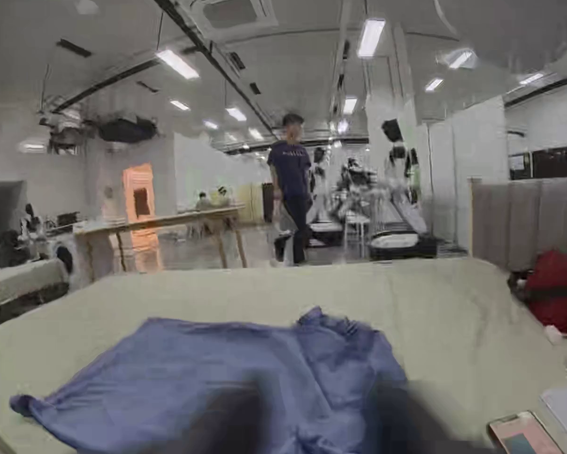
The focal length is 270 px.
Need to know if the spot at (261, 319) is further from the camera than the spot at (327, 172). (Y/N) N
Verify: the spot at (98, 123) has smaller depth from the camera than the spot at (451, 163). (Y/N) N
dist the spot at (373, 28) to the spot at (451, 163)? 2.41 metres
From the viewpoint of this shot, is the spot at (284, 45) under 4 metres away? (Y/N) N
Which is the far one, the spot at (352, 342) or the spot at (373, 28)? The spot at (373, 28)
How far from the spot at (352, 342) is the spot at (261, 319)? 0.28 metres
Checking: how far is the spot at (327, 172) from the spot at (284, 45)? 4.72 metres
